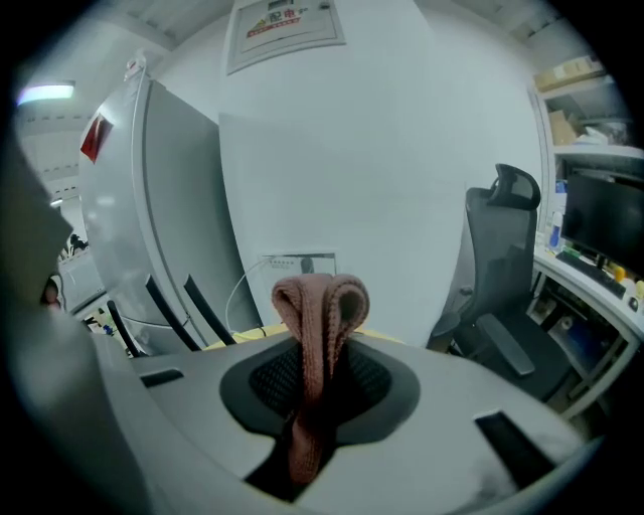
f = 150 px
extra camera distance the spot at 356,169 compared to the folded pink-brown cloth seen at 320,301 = 345 millimetres
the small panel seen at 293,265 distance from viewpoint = 559 millimetres
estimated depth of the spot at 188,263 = 436 millimetres
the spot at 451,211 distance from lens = 432 millimetres
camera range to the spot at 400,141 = 380 millimetres
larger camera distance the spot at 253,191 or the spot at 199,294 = the spot at 253,191
